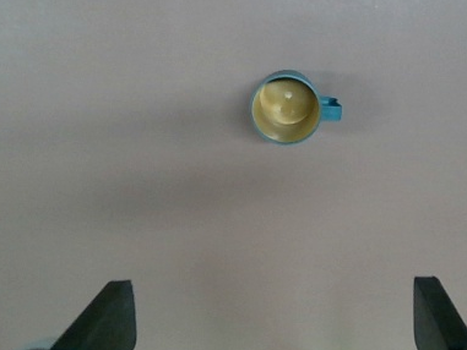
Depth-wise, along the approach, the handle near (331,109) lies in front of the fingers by 44.1 cm.
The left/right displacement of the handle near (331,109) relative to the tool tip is 4.7 cm to the right.
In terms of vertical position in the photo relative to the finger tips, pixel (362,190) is further up.
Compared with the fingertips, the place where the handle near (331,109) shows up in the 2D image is higher.
